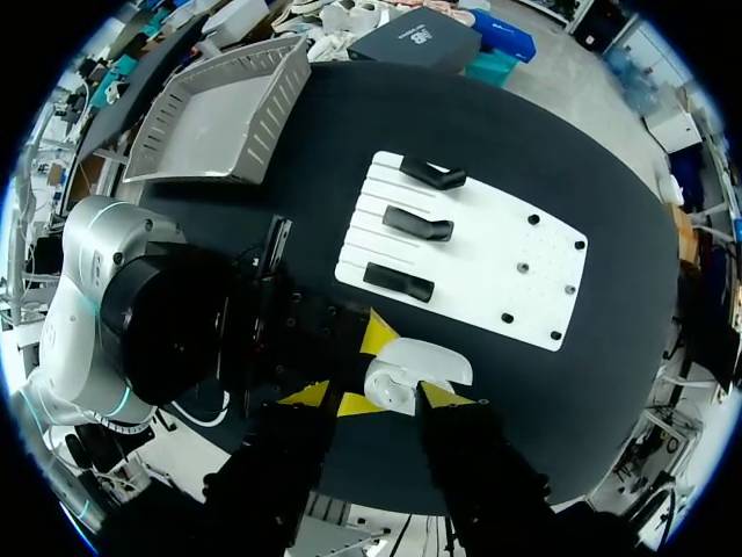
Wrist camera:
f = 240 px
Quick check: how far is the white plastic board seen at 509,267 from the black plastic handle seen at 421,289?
113 mm
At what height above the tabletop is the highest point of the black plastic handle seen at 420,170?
44 mm
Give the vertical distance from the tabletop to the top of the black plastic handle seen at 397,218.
46 mm
